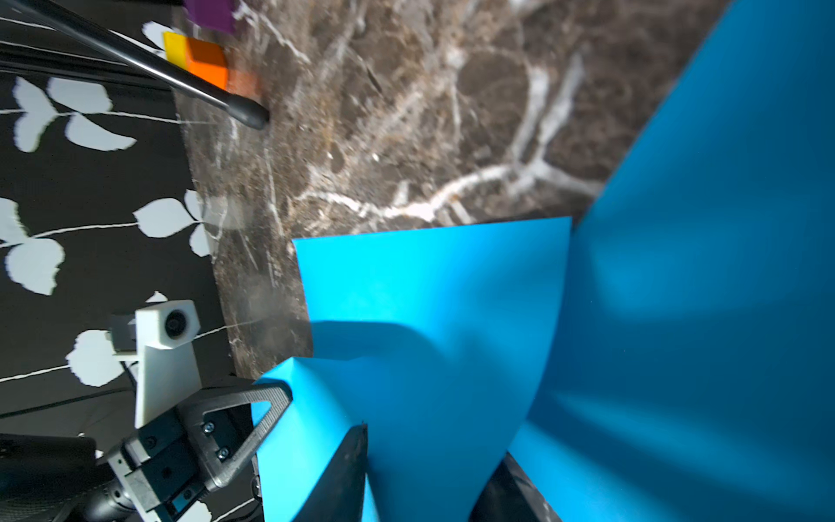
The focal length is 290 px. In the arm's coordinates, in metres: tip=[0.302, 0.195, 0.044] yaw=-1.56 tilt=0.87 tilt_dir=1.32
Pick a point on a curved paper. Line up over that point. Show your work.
Curved paper: at (452, 315)
Where the gripper would land: (481, 386)
Error right in the picture ≈ -0.015 m
Error up in the picture ≈ 0.025 m
Picture right, in the arm's axes = (cos(yaw), sin(yaw)) = (cos(-1.56), sin(-1.56)) = (0.011, -1.000)
Picture up, in the arm's axes = (-sin(yaw), cos(yaw)) = (1.000, 0.011)
Move = error right × picture right + error up × picture up = -0.015 × (0.011, -1.000) + 0.025 × (1.000, 0.011) = (0.025, 0.015) m
Target = tip + move = (0.302, 0.195) + (0.025, 0.015) = (0.327, 0.210) m
Length of the move = √(0.025² + 0.015²) = 0.029 m
Lined up already (within 0.02 m)? 0.029 ≥ 0.02, so no
